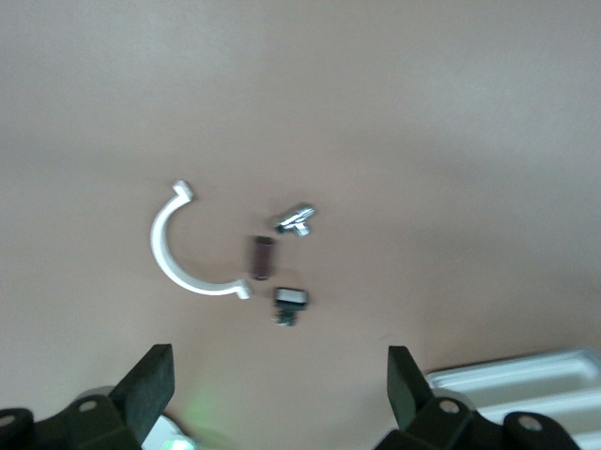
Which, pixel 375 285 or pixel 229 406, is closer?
pixel 375 285

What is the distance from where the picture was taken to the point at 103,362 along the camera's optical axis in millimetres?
626

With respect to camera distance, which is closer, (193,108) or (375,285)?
(193,108)

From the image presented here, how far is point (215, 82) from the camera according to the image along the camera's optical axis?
18.44 inches

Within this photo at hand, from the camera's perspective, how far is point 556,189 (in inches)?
20.75

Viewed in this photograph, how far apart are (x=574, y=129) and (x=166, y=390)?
590 mm

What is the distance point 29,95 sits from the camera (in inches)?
18.54

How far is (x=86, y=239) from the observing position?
544 mm

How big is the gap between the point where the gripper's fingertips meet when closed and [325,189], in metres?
0.379

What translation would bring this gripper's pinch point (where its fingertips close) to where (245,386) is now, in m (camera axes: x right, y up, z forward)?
(-0.093, -0.221, 0.486)

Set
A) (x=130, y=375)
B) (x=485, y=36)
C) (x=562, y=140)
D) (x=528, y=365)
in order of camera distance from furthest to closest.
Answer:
(x=528, y=365), (x=562, y=140), (x=485, y=36), (x=130, y=375)

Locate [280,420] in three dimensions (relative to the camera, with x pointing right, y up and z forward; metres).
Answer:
(-0.043, -0.361, 0.680)

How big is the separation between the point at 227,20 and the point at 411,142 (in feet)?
0.930

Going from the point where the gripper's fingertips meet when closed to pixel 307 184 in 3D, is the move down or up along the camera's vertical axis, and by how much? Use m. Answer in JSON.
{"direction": "up", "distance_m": 0.126}

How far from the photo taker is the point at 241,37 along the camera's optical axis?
450 millimetres

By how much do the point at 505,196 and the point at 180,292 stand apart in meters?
0.516

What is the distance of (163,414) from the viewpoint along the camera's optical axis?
67.2 cm

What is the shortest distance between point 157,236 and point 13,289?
267 millimetres

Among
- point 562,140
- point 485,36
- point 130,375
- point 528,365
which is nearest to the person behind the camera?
point 130,375

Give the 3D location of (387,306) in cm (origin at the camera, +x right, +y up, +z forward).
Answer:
(13.7, -12.6, 59.3)

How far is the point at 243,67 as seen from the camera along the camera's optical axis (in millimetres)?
462

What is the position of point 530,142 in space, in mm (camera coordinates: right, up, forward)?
(315, 120, 502)

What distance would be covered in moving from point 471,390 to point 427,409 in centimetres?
61.7

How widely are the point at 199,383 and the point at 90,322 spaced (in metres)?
0.213

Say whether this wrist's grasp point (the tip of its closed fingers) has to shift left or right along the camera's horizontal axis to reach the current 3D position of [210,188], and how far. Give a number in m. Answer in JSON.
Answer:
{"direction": "left", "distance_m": 0.122}

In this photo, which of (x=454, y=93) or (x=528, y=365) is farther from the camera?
(x=528, y=365)

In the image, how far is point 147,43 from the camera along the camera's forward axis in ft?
1.480
